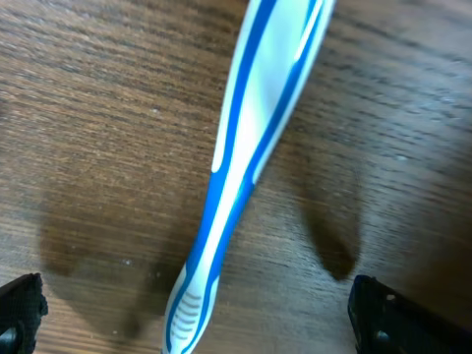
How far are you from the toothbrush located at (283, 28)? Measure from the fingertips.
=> About 7.4 cm.
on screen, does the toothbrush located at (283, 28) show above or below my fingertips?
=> Above.
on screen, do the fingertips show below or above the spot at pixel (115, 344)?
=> Above.
